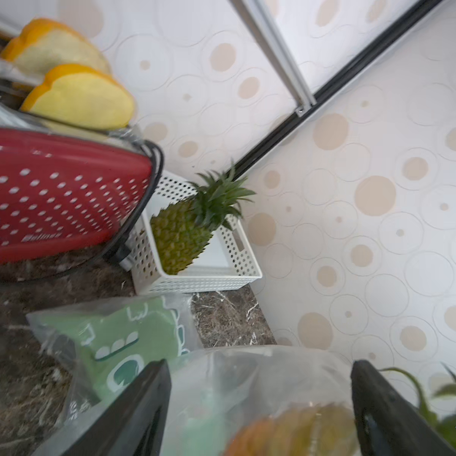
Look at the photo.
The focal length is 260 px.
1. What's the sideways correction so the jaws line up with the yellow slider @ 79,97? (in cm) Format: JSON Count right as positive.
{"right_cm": -18.7}
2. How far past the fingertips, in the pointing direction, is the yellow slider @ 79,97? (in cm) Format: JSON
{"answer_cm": 23.5}
